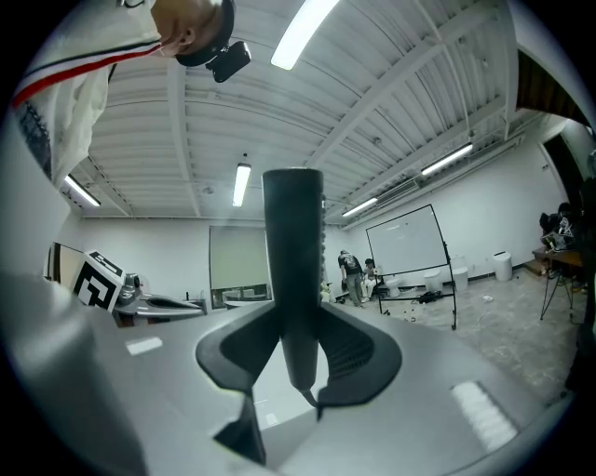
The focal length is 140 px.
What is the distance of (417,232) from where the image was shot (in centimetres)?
168.7

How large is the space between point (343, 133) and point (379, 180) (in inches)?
66.27

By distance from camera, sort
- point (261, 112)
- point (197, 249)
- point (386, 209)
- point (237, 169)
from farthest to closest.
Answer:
1. point (386, 209)
2. point (197, 249)
3. point (237, 169)
4. point (261, 112)

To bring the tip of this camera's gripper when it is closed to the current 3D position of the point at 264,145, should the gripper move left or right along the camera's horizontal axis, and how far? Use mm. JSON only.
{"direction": "left", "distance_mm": 496}

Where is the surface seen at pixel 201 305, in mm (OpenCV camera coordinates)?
(-1908, 1383, 2186)

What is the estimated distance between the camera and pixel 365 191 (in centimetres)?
300.2

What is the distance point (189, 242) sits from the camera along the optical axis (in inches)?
110.55

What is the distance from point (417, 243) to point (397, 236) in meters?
0.336

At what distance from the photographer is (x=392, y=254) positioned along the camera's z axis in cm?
201.2

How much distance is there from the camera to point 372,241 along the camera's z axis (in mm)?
2311

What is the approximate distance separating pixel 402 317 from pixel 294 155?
315.7cm

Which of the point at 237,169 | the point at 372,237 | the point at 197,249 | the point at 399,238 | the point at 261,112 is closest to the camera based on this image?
the point at 261,112

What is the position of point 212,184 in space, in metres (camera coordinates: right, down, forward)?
(-1.505, -0.847, 2.090)

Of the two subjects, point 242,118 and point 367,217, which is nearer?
point 242,118

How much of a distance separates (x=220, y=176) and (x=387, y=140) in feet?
9.286

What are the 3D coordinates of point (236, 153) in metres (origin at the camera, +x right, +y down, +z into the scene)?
(-0.922, -1.145, 1.731)

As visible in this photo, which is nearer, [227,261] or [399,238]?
[399,238]

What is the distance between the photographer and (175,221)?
8.963 ft

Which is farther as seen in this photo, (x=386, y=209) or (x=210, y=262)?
(x=386, y=209)

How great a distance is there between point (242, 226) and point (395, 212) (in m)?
4.376

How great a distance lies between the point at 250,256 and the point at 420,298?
13.071 ft

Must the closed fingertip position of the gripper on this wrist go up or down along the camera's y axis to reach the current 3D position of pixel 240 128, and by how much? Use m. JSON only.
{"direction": "up", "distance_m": 1.324}

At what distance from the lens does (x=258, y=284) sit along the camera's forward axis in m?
3.450

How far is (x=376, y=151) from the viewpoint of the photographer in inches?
79.12

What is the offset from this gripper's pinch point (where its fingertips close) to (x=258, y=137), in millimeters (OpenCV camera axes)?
(-538, -1304, 1444)

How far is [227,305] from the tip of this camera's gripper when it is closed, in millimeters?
3096

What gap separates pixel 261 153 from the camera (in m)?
1.838
